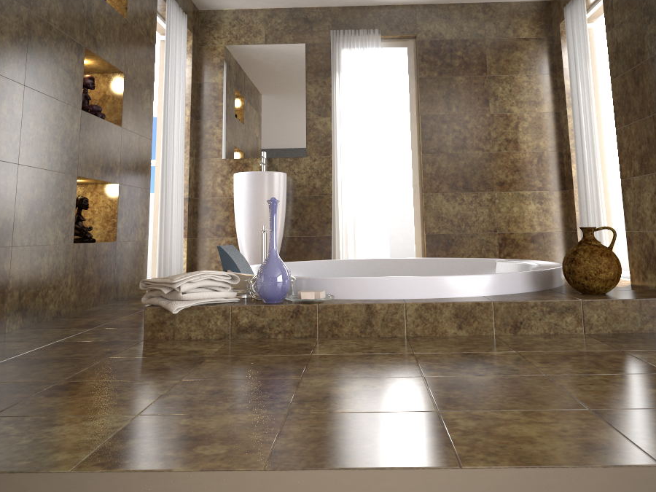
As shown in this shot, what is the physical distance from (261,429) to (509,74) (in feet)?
16.2

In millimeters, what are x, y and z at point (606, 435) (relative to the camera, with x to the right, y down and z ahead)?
(536, 355, 1298)

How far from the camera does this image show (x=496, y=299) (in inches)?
99.9

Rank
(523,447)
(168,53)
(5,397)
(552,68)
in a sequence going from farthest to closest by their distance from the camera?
(552,68), (168,53), (5,397), (523,447)

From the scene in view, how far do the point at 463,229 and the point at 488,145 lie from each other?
2.61 ft

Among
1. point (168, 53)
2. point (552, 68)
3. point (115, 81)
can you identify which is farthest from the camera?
point (552, 68)

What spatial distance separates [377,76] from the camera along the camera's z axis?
5.61 meters

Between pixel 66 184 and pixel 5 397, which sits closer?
pixel 5 397

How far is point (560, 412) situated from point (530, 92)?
4.67 m

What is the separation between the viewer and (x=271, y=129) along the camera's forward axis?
18.7 feet

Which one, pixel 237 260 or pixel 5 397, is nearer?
pixel 5 397

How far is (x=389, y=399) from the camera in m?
1.60

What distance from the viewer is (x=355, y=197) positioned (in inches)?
224

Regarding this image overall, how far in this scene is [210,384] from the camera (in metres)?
1.80

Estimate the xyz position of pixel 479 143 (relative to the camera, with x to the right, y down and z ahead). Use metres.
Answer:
(1.38, -0.91, 5.62)

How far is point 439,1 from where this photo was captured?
5.55 metres

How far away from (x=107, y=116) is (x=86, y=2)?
2.66 ft

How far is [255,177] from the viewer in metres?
5.28

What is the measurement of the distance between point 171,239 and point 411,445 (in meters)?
3.91

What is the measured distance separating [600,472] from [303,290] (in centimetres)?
162

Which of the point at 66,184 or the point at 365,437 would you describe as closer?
the point at 365,437

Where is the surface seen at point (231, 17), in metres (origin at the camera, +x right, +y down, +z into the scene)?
(-0.93, -2.15, 5.71)

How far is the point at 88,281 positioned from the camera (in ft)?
11.9
